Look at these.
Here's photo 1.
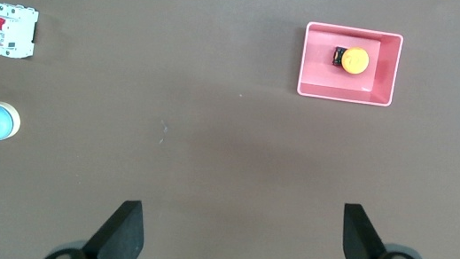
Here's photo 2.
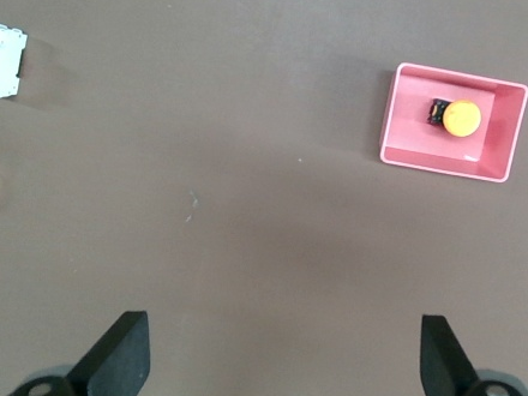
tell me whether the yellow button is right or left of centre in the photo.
right

